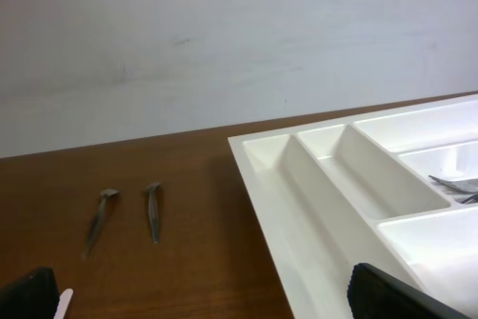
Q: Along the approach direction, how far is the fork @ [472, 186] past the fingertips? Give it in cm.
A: ~24.4 centimetres
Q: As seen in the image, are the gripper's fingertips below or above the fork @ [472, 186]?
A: below
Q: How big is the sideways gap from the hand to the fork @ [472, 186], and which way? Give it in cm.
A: right: 31.2 centimetres
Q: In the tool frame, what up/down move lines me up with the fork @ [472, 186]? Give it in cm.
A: down: 10.0 centimetres
